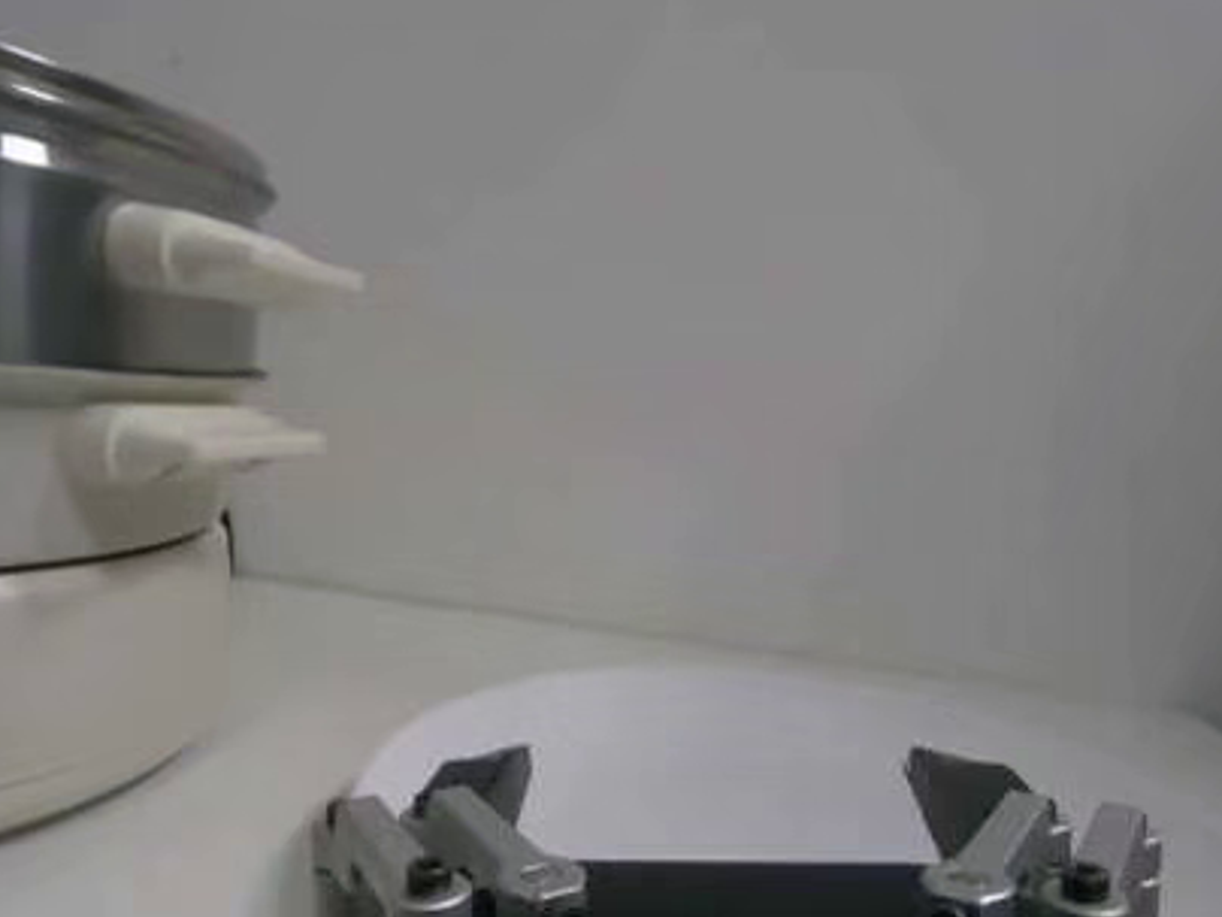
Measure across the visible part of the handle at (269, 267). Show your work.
Physical size ≈ 8.4 cm
Endpoints: (103, 239), (363, 283)
Size in pixels = sqrt((363 - 103)^2 + (283 - 239)^2) = 264 px
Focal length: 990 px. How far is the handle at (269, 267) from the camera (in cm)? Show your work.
Depth = focal length * physical size / size in pixels = 990 * 8.4 / 264 = 31.5 cm
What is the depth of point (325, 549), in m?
0.67
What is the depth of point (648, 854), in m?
0.34
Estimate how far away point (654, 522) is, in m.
0.65
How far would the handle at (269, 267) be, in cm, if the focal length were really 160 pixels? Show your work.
Depth = focal length * physical size / size in pixels = 160 * 8.4 / 264 = 5.1 cm
